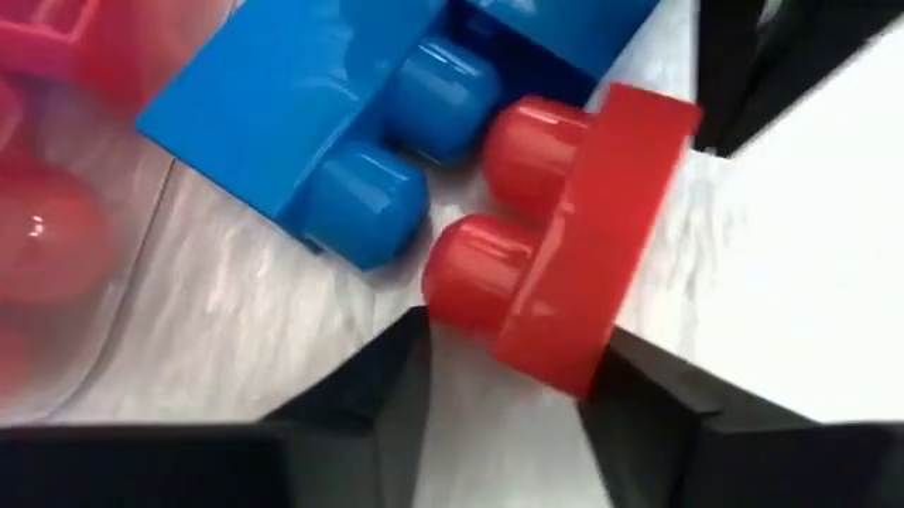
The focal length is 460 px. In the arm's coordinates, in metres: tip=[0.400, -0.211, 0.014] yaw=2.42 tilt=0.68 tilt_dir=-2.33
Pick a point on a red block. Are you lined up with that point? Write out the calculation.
Red block: pixel (586, 227)
Where the gripper would land, going straight down: (495, 329)
Offset right in the picture ≈ 0.012 m
Offset up in the picture ≈ 0.012 m
Picture right, in the arm's axes = (cos(yaw), sin(yaw)) = (cos(2.42), sin(2.42)) = (-0.751, 0.661)
Picture up, in the arm's axes = (-sin(yaw), cos(yaw)) = (-0.661, -0.751)
Move = offset right × picture right + offset up × picture up = 0.012 × (-0.751, 0.661) + 0.012 × (-0.661, -0.751) = (-0.017, -0.001) m
Goal = tip + move = (0.400, -0.211) + (-0.017, -0.001) = (0.383, -0.212) m
Distance to move = √((-0.017)² + (-0.001)²) = 0.017 m
Lined up (within 0.02 m)? 0.017 < 0.02, so yes
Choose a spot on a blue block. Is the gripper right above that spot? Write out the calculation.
Blue block: pixel (341, 99)
Where the gripper would land, going straight down: (495, 329)
Offset right in the picture ≈ -0.035 m
Offset up in the picture ≈ 0.044 m
Picture right, in the arm's axes = (cos(yaw), sin(yaw)) = (cos(2.42), sin(2.42)) = (-0.751, 0.661)
Picture up, in the arm's axes = (-sin(yaw), cos(yaw)) = (-0.661, -0.751)
Move = offset right × picture right + offset up × picture up = -0.035 × (-0.751, 0.661) + 0.044 × (-0.661, -0.751) = (-0.003, -0.056) m
Goal = tip + move = (0.400, -0.211) + (-0.003, -0.056) = (0.397, -0.267) m
Distance to move = √((-0.003)² + (-0.056)²) = 0.056 m
Lined up (within 0.02 m)? 0.056 ≥ 0.02, so no
